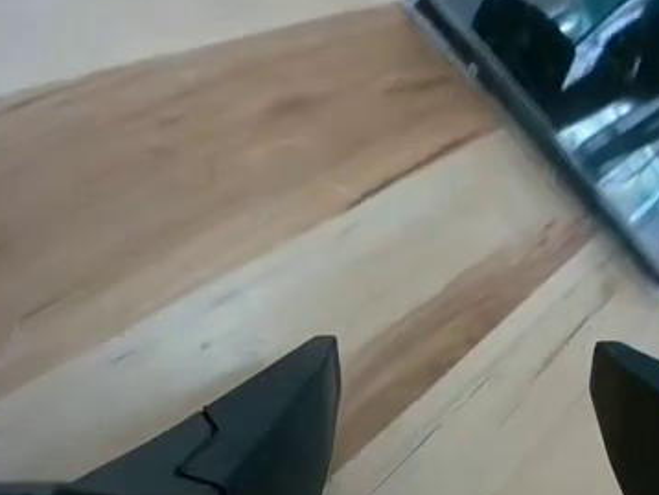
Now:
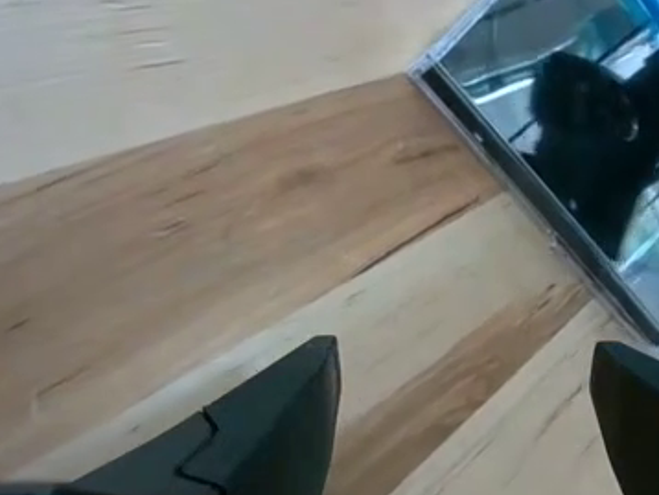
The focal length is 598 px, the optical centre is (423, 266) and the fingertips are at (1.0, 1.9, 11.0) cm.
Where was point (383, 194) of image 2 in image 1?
[375, 126]
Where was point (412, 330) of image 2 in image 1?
[408, 264]
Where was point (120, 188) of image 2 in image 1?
[96, 111]
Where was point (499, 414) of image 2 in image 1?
[497, 351]
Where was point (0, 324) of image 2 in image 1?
out of view
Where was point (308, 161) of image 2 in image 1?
[295, 89]
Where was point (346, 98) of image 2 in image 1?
[336, 25]
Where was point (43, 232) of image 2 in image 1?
[16, 154]
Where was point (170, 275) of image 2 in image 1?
[153, 201]
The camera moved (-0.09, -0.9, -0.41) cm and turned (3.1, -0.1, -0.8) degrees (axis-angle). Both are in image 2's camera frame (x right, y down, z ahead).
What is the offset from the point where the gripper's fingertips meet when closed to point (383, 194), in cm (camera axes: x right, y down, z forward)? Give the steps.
Match in image 1: (375, 126)
Lens distortion: small
With the camera's turn undone = (375, 126) rotated by (-3.1, 0.1, 0.8) degrees = (378, 159)
Parallax in y = 159 - 194 = -35 px
Pixels from centre = 159 - 266 = -107 px
Depth = (focal length * move down - pixels from centre * move ahead) / parallax = (598 * (-0.9) - (-107) * (-0.41)) / (-35) = (-538.2 - 43.87) / (-35) = -582.07 / (-35) = 16.6 cm
Right of the camera = (x - centre x) * depth / focal length = (383 - 423) * 16.6 / 598 = -1.1 cm
Down from the camera = (y - centre y) * depth / focal length = (194 - 266) * 16.6 / 598 = -2.0 cm
Offset = (right, down, depth) - fingertips = (-1.1, -2.0, 16.6) - (1.0, 1.9, 11.0) = (-2.1, -3.9, 5.6) cm
Between the fingers? no
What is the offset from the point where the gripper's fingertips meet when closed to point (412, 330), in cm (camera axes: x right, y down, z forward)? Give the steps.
Match in image 1: (408, 264)
Lens distortion: small
With the camera's turn undone = (408, 264) rotated by (-3.1, 0.1, 0.8) degrees = (409, 296)
Parallax in y = 296 - 330 = -34 px
Pixels from centre = 296 - 266 = 30 px
Depth = (focal length * move down - pixels from centre * move ahead) / parallax = (598 * (-0.9) - 30 * (-0.41)) / (-34) = (-538.2 - (-12.3)) / (-34) = -525.9 / (-34) = 15.5 cm
Right of the camera = (x - centre x) * depth / focal length = (412 - 423) * 15.5 / 598 = -0.3 cm
Down from the camera = (y - centre y) * depth / focal length = (330 - 266) * 15.5 / 598 = 1.7 cm
Offset = (right, down, depth) - fingertips = (-0.3, 1.7, 15.5) - (1.0, 1.9, 11.0) = (-1.3, -0.2, 4.5) cm
Between the fingers? no
